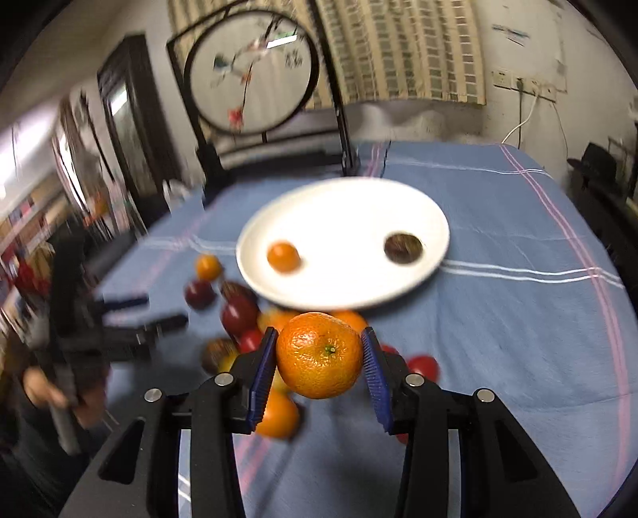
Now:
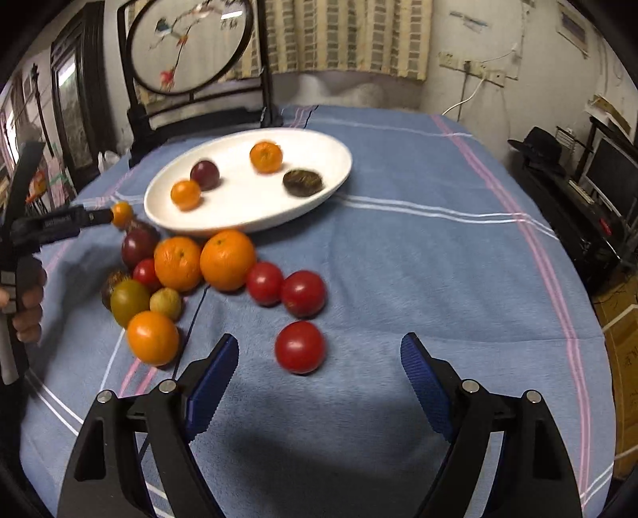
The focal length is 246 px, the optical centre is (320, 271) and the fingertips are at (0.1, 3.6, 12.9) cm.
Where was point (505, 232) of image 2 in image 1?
[581, 291]
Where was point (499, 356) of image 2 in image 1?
[566, 419]
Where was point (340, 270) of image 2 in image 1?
[447, 347]
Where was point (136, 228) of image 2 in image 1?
[235, 294]
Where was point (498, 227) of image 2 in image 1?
[575, 286]
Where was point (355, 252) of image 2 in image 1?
[458, 326]
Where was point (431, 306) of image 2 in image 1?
[519, 377]
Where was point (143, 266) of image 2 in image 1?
[249, 337]
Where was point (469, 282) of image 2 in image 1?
[551, 349]
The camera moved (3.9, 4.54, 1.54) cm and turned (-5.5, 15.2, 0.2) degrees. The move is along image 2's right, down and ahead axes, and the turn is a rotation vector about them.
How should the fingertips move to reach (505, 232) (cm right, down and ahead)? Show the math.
In image 1: (581, 291)
Lens distortion: too large to triangulate
Depth by eye ~ 21.2 cm
Right of the camera ~ 20.2 cm
Down from the camera ~ -4.2 cm
From the fingertips = (right, down, depth) - fingertips = (20.2, -4.2, 21.2) - (0.1, 3.6, 12.9) = (20.1, -7.8, 8.3) cm
Between the fingers? no
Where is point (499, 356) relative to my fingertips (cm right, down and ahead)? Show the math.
In image 1: (566, 419)
Lens distortion: too large to triangulate
Depth by eye ~ 12.8 cm
Right of the camera ~ 12.3 cm
Down from the camera ~ 5.9 cm
From the fingertips = (right, down, depth) - fingertips = (12.3, 5.9, 12.8) - (0.1, 3.6, 12.9) = (12.2, 2.3, -0.1) cm
Between the fingers? no
